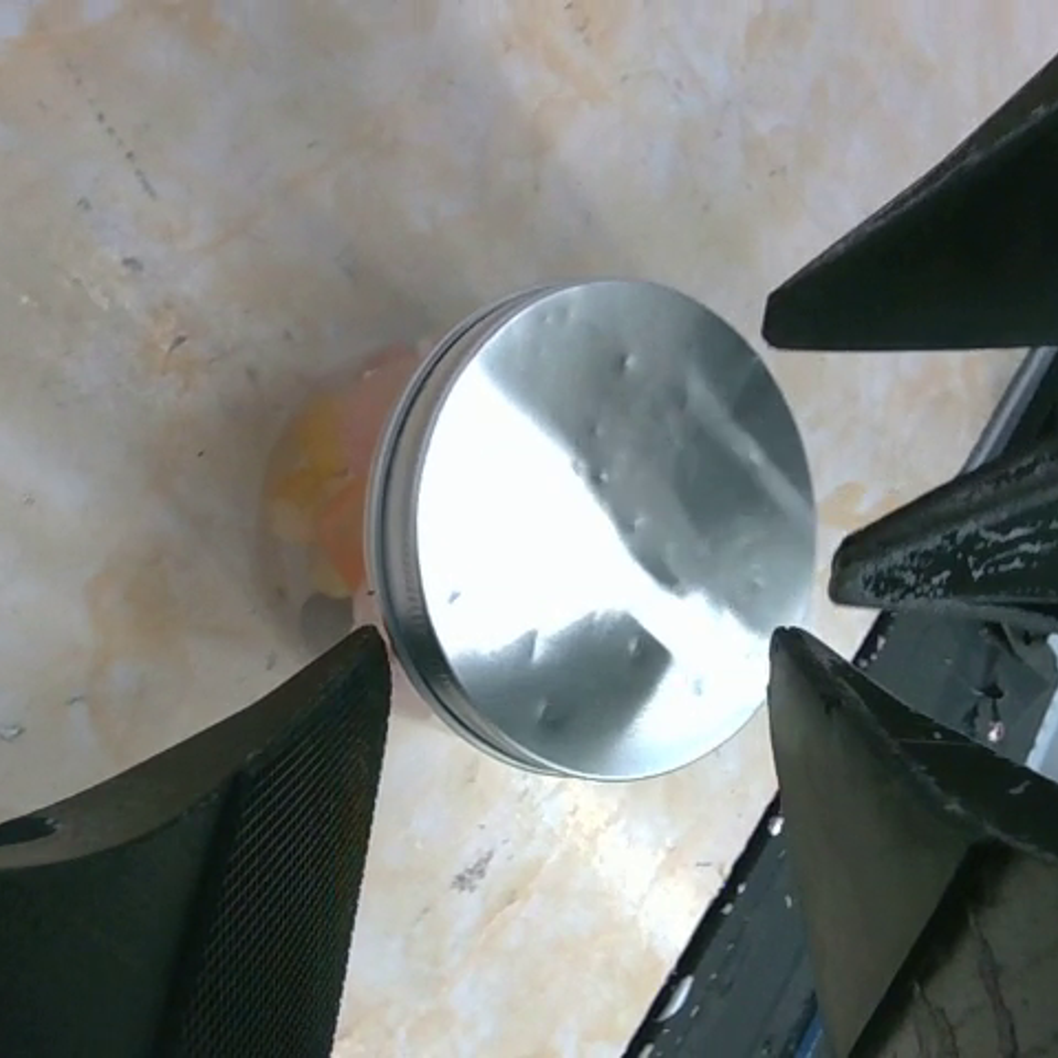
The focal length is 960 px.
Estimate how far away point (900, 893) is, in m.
0.09
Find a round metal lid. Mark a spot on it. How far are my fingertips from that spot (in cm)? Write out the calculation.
Where the fingertips would meet: pixel (579, 653), depth ≈ 14.9 cm
Round metal lid: pixel (594, 512), depth ≈ 14.8 cm
Forward = object depth − fingertip depth = 14.8 − 14.9 = -0.1 cm
Right of the fingertips ≈ 0.2 cm
Down from the fingertips ≈ -2.2 cm
Distance = √(forward² + right² + down²) = √((-0.1)² + 0.2² + (-2.2)²) = 2.2 cm
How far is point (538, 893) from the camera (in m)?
0.23
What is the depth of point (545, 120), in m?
0.23
